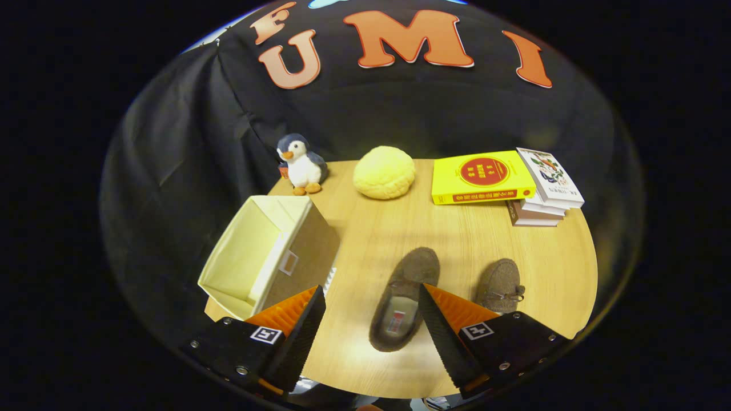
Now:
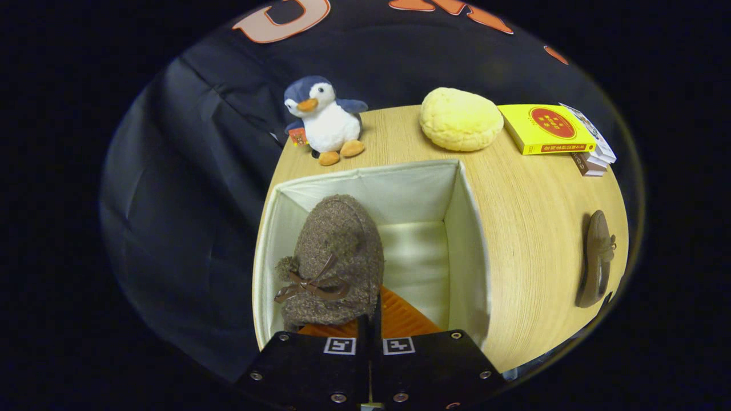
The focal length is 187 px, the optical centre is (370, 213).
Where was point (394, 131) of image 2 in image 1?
[346, 178]
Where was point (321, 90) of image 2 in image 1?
[296, 146]
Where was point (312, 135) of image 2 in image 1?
[290, 174]
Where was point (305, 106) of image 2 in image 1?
[285, 155]
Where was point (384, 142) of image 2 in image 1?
[336, 186]
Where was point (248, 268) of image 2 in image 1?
hidden
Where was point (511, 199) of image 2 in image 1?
[399, 237]
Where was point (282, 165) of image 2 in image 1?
[275, 189]
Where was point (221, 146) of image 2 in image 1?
[242, 162]
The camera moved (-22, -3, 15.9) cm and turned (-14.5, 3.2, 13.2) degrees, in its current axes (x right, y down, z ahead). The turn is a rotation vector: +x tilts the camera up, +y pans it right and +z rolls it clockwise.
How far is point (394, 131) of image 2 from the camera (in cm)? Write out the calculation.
Match in image 1: (346, 178)
Lens distortion: too large to triangulate
Estimated depth ≈ 41.6 cm
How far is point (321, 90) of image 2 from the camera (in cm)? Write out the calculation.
Match in image 1: (296, 146)
Lens distortion: too large to triangulate
Estimated depth ≈ 26.0 cm
